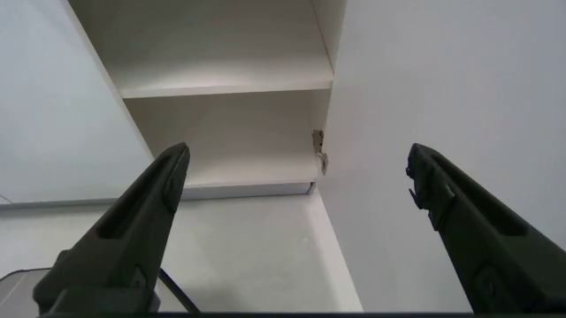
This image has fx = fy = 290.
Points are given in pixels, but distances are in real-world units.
Straight-line distance, the spot at pixel (500, 55) to the spot at pixel (157, 109): 79 centimeters.
Between the spot at pixel (231, 231) and the spot at pixel (491, 19), the one closer to the camera is the spot at pixel (491, 19).
Looking through the camera, the spot at pixel (157, 109) is about 81 centimeters away.
The z-distance from the camera to the spot at pixel (363, 117) is 40 centimeters.
The spot at pixel (231, 237) and the spot at pixel (491, 19) sit about 67 centimeters from each other.
